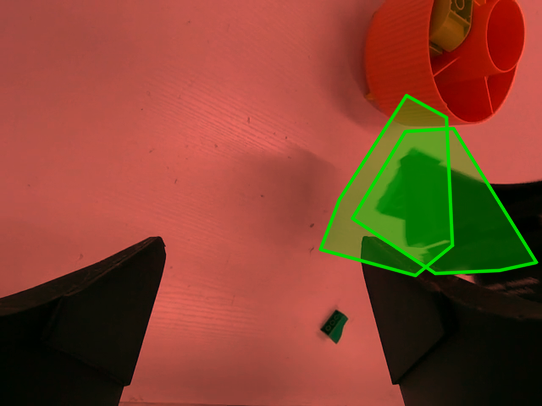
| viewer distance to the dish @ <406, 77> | 12 inches |
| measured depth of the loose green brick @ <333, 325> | 15 inches |
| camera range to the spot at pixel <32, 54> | 9 inches |
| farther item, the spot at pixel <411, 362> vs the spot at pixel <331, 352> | the spot at pixel <331, 352> |
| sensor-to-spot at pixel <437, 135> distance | 18 inches |
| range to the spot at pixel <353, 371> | 17 inches |
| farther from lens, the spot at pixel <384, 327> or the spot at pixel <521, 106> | the spot at pixel <521, 106> |
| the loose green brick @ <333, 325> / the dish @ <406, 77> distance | 11 inches |
